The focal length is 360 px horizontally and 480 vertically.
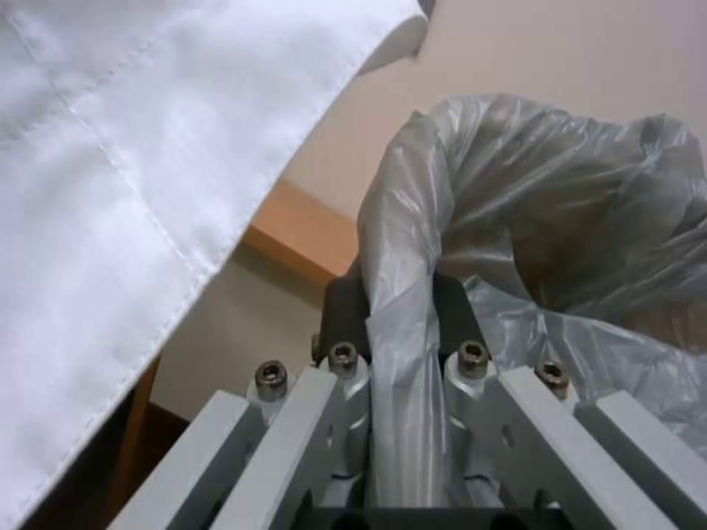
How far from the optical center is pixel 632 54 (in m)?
0.611

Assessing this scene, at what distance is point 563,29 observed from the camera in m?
0.601

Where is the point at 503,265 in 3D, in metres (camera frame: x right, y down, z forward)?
(0.060, 0.000, 0.146)

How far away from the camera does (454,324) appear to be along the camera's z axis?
10.4 centimetres

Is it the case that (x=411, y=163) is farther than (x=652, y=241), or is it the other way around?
(x=652, y=241)

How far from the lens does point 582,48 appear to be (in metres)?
0.607

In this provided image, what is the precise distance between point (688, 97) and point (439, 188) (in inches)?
31.11

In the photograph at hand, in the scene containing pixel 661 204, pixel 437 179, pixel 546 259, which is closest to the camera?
pixel 437 179

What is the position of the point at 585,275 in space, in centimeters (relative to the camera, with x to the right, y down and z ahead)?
(9.6, 0.4, 14.8)

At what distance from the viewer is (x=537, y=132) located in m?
0.113

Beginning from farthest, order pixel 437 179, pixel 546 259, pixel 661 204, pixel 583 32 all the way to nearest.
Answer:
pixel 583 32
pixel 546 259
pixel 661 204
pixel 437 179

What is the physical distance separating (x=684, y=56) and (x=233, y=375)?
0.810m

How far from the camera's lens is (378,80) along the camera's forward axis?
0.603 meters

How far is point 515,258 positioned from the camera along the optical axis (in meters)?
0.146

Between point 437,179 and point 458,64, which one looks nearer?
point 437,179

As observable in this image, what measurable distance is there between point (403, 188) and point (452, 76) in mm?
566

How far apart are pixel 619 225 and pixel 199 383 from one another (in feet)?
1.062

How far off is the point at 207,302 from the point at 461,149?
267 mm

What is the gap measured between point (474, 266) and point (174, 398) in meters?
0.296

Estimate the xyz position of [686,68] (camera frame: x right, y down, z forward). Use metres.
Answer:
(0.573, -0.254, 0.617)

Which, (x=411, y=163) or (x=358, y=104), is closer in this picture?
(x=411, y=163)

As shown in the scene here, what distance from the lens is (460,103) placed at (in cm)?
11.5

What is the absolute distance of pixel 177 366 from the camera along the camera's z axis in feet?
1.063
